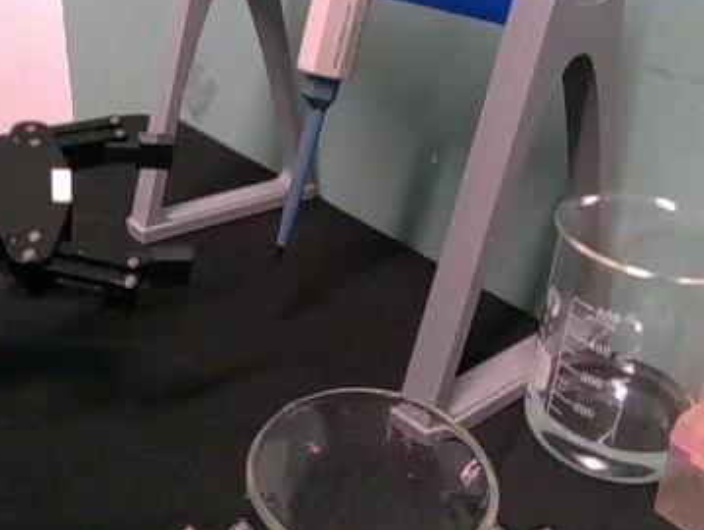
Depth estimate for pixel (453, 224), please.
14.4 inches.
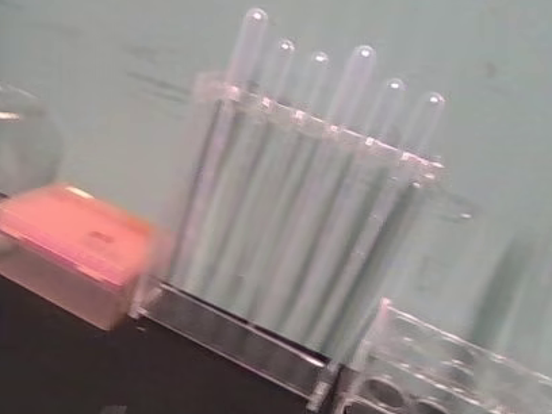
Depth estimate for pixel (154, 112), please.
16.6 inches.
